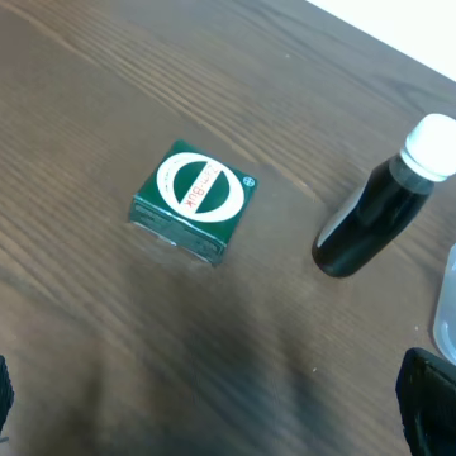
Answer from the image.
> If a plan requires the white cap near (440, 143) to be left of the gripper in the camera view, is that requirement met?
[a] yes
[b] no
[b]
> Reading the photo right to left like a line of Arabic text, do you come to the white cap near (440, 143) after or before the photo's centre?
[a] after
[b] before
[b]
